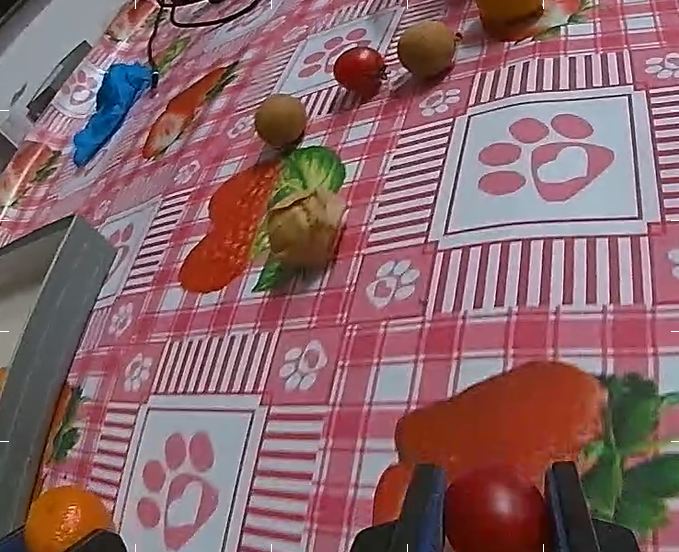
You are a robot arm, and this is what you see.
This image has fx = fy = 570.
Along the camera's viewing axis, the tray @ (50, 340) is 10.9 inches out.
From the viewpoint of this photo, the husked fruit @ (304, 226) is 7.7 inches away.
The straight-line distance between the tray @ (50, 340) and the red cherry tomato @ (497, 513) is 10.2 inches.
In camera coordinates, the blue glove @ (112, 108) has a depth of 18.2 inches.
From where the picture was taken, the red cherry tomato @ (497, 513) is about 3.8 inches away.
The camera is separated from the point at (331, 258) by 8.3 inches.
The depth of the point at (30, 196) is 19.6 inches.
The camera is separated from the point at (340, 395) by 6.8 inches.
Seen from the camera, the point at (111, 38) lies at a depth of 23.7 inches.
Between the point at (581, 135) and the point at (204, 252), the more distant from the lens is the point at (204, 252).
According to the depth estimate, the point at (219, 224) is 10.6 inches from the camera.
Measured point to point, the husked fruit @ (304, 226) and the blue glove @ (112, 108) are 14.0 inches apart.
